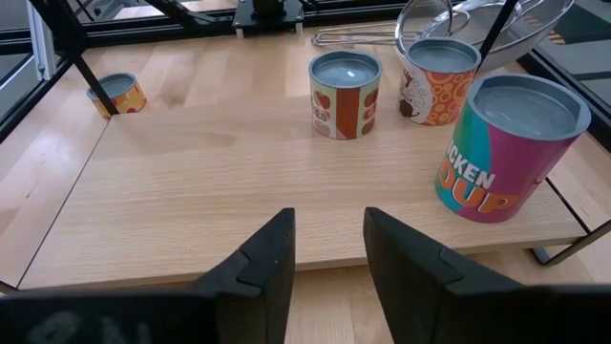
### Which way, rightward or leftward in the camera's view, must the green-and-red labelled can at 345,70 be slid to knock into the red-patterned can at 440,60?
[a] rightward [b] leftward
a

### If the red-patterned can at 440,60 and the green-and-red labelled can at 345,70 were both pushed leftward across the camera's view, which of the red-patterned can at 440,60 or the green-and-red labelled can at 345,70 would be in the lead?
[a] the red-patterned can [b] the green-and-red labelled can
b

